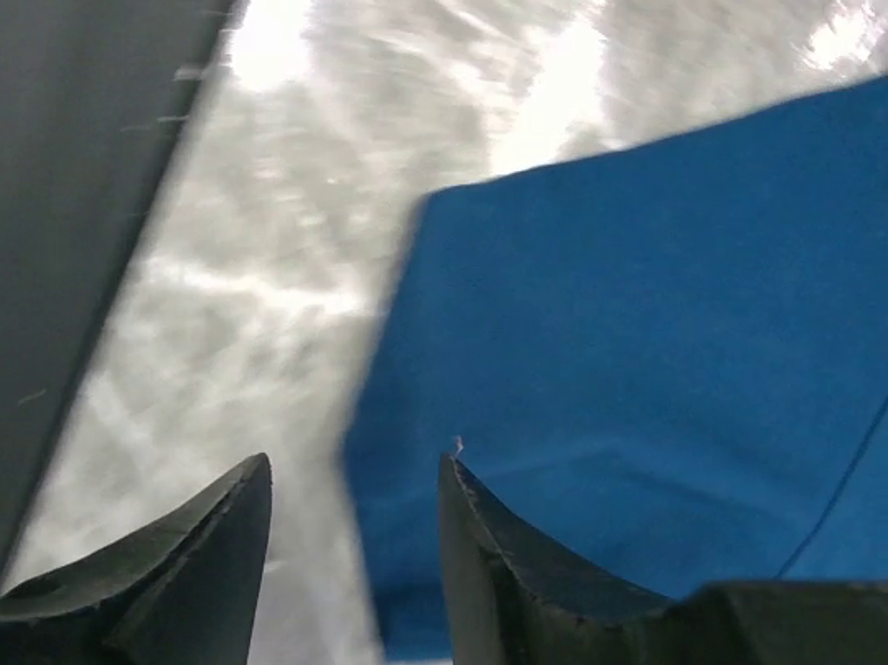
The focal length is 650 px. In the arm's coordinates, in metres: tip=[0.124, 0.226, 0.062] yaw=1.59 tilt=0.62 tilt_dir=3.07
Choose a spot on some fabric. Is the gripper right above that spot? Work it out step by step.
Fabric: pixel (644, 330)
Where the gripper would land: (347, 409)
Gap right in the image: about 0.088 m
Gap up in the image: about 0.024 m
Image right, in the arm's axes = (cos(yaw), sin(yaw)) = (cos(1.59), sin(1.59)) = (-0.019, 1.000)
Image up, in the arm's axes = (-sin(yaw), cos(yaw)) = (-1.000, -0.019)
Move = gap right * image right + gap up * image up = 0.088 * (-0.019, 1.000) + 0.024 * (-1.000, -0.019) = (-0.026, 0.088) m
Target = tip + move = (0.124, 0.226) + (-0.026, 0.088) = (0.098, 0.314) m
Length of the move = sqrt((-0.026)^2 + 0.088^2) = 0.092 m
Lined up (within 0.02 m)? 0.092 >= 0.02, so no
